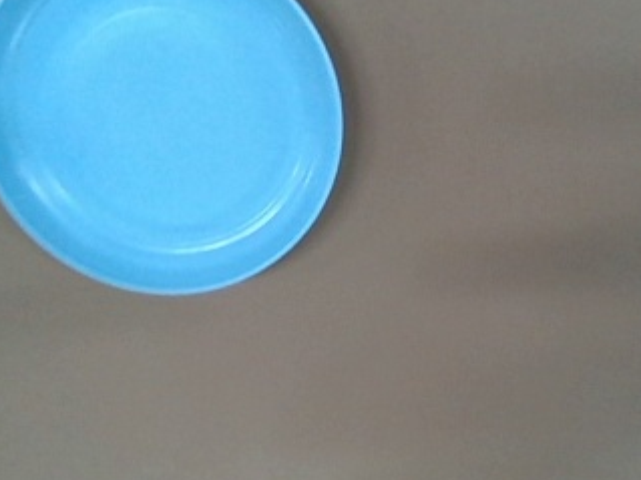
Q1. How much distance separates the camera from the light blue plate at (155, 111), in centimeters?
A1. approx. 43.7 cm

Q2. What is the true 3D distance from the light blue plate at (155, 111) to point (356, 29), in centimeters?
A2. approx. 12.0 cm

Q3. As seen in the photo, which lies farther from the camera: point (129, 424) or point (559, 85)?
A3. point (129, 424)

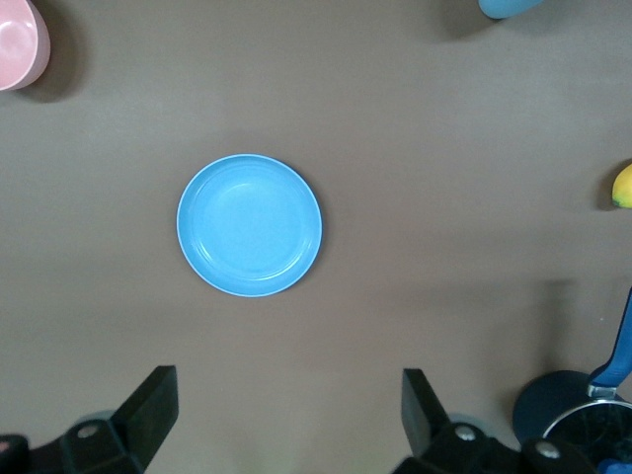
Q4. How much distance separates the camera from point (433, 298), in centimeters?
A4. approx. 56.4 cm

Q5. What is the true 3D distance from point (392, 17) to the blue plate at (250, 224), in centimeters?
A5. approx. 33.2 cm

